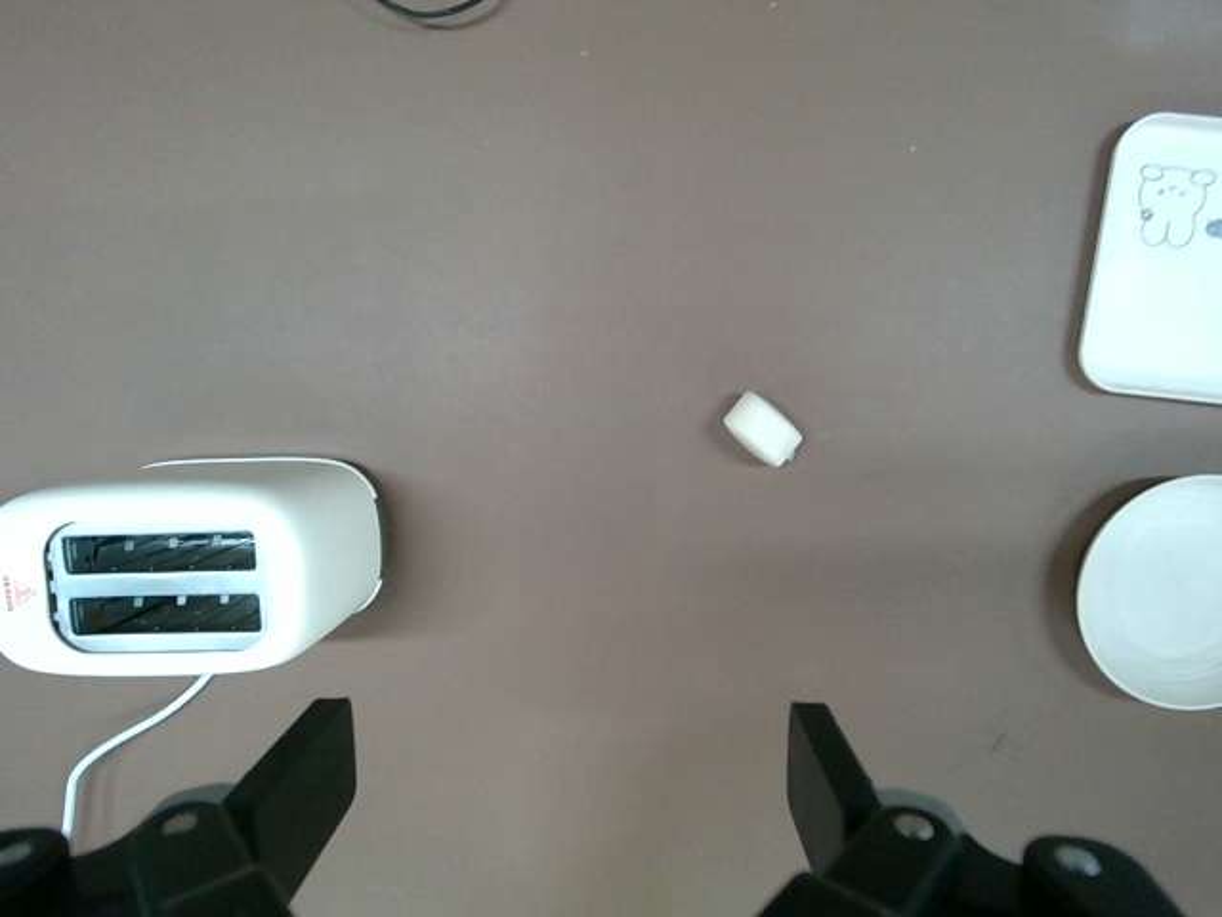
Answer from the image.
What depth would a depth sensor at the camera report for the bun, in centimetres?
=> ~58.7 cm
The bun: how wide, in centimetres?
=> ~4.2 cm
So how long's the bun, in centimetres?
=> ~6.3 cm
